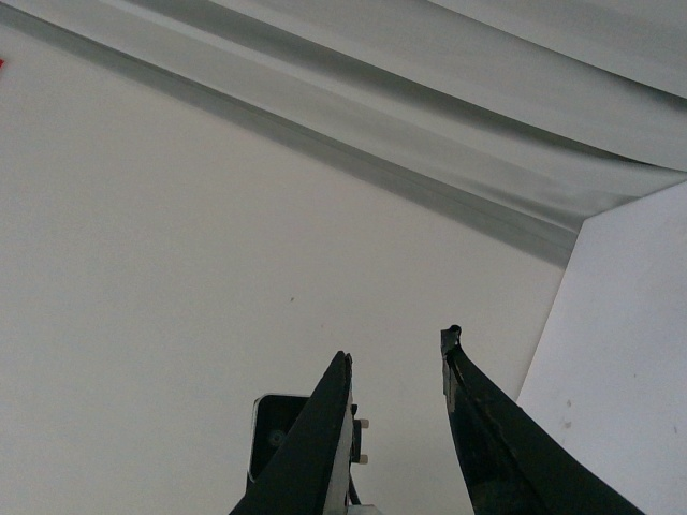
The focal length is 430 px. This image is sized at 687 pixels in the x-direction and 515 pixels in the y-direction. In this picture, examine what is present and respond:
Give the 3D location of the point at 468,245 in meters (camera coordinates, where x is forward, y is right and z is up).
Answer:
(0.727, 0.212, 0.030)

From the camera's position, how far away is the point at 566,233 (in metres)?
0.73

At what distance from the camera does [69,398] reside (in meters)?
0.70

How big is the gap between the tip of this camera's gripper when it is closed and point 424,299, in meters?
0.63

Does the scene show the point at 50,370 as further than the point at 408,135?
Yes

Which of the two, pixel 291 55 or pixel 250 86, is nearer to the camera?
pixel 291 55

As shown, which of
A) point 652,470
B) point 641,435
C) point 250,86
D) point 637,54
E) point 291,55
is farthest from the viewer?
point 250,86

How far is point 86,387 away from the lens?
0.70 metres

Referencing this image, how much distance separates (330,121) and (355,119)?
0.168 ft

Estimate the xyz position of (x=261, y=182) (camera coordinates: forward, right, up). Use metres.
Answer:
(0.728, -0.141, 0.136)

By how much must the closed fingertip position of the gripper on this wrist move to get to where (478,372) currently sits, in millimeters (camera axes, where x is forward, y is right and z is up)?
(-14, 19, 0)

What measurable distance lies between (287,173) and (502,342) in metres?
0.46

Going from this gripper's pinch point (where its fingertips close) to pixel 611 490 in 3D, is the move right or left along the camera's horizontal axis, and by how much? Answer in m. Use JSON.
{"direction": "right", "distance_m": 0.030}

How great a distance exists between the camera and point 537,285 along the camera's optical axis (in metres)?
0.72

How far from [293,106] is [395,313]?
37.1 centimetres

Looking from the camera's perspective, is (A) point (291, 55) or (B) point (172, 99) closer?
(A) point (291, 55)

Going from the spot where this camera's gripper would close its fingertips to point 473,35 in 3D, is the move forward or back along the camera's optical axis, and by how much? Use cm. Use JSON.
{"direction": "forward", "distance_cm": 26.9}

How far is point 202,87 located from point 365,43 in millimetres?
402

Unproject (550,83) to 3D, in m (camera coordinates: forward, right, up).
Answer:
(0.394, 0.191, 0.167)

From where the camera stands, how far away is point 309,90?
59.0 cm

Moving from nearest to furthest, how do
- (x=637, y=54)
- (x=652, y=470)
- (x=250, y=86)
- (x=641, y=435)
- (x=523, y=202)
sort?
(x=637, y=54), (x=652, y=470), (x=641, y=435), (x=250, y=86), (x=523, y=202)

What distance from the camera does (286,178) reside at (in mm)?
729

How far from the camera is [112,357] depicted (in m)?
0.70

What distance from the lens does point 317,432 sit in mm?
72

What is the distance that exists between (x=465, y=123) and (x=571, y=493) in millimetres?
502

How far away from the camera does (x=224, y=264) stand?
0.72m

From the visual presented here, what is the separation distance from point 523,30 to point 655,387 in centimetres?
37.6
